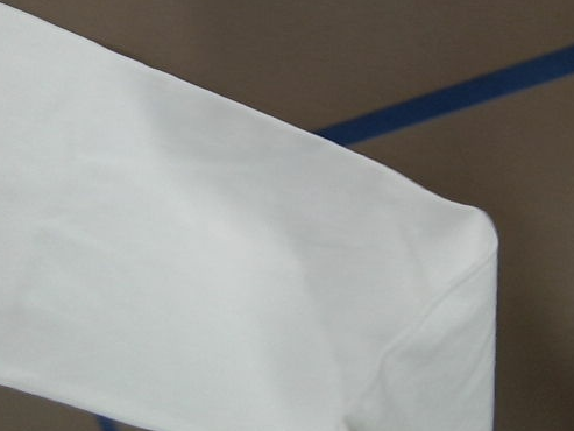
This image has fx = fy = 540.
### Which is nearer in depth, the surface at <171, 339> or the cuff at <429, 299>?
cuff at <429, 299>

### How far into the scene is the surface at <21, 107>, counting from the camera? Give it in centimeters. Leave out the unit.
24.9

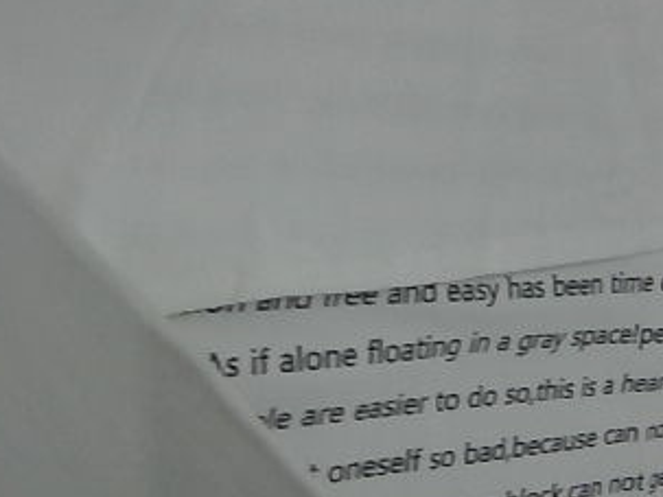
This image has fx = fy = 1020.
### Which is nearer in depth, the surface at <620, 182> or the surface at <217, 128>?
surface at <217, 128>

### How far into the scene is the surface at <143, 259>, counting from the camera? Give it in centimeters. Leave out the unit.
32.2

